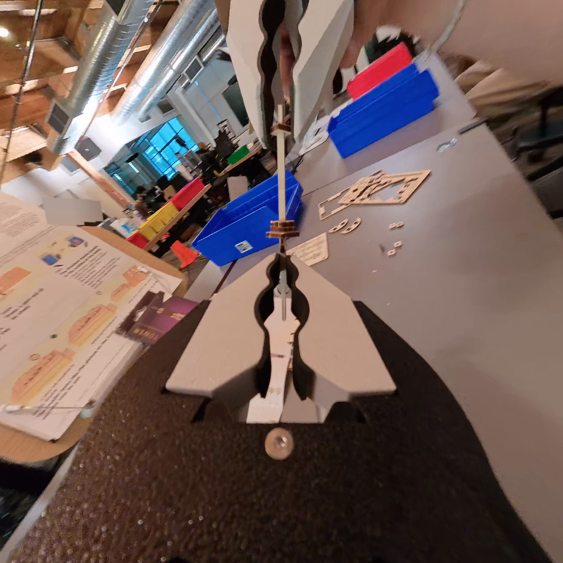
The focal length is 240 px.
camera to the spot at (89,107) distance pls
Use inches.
165.4
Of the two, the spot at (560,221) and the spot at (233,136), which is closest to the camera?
spot at (560,221)
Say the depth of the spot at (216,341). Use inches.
3.1
